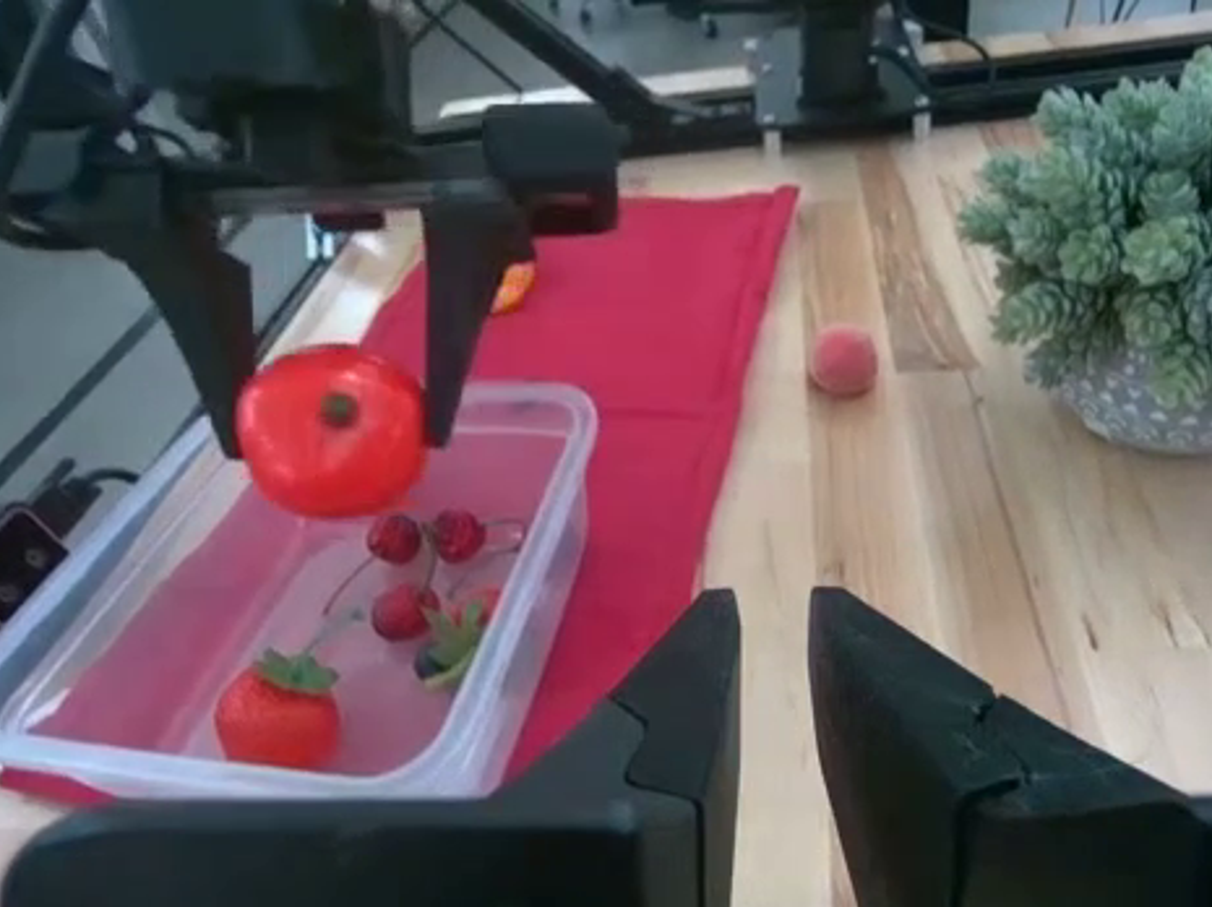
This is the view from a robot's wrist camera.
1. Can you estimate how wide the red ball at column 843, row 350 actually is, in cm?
Around 3.0 centimetres, I'd say.
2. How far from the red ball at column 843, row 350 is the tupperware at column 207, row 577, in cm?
Around 28.6 centimetres, point to point.
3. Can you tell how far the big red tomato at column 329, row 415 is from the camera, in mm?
Looks like 252 millimetres.
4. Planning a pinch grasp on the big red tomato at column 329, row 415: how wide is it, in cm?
I'd say 5.3 centimetres.
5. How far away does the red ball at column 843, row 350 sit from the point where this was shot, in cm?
39.4 centimetres.
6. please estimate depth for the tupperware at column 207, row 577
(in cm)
Roughly 32.8 centimetres from the viewpoint.
